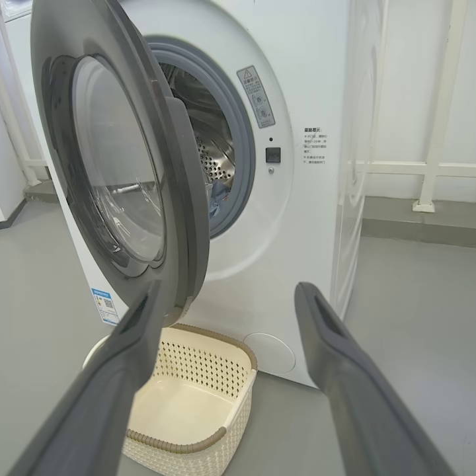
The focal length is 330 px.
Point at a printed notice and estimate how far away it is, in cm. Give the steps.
Location: (316, 137)
Edges: (314, 164), (316, 127)
Size in pixels = √((316 − 314)² + (164 − 127)²) = 37 px
True size ≈ 4.6 cm
Distance from the camera = focal length × true size / size in pixels = 330 × 4.6 / 37 = 41.0 cm
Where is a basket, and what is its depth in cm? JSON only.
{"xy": [190, 415], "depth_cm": 60.4}
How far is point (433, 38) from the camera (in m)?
0.93
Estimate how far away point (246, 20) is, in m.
0.38
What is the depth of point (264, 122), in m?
0.44
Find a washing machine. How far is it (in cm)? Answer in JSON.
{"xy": [198, 98], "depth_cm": 49.6}
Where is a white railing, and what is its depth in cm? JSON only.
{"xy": [434, 169], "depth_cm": 103.1}
